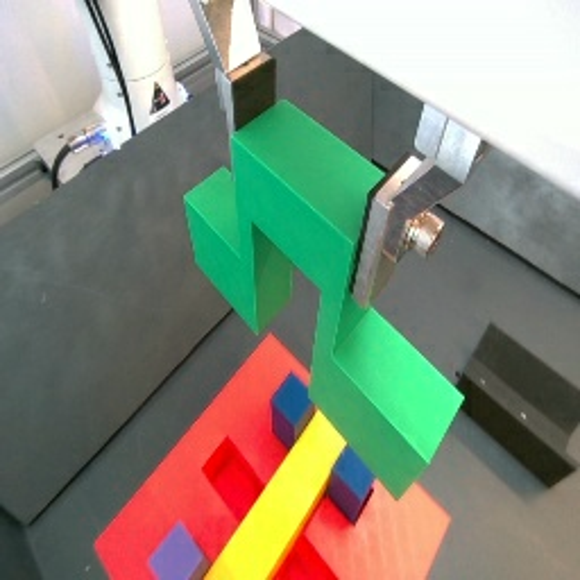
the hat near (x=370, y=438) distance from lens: Hat not visible
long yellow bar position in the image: (x=277, y=517)
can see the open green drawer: Nope
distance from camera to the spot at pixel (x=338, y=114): 60 centimeters
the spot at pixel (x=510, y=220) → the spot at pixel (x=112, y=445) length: 60 centimeters
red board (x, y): (x=223, y=436)
